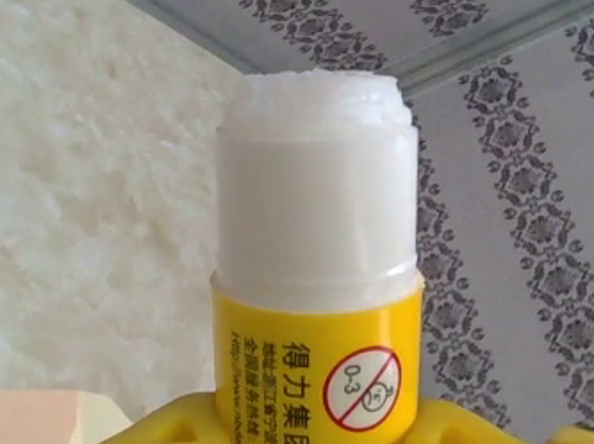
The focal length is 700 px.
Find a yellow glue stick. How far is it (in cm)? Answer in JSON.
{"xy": [316, 284], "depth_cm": 7.3}
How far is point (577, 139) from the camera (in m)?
0.785
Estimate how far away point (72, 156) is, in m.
0.470
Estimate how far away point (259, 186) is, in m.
0.073
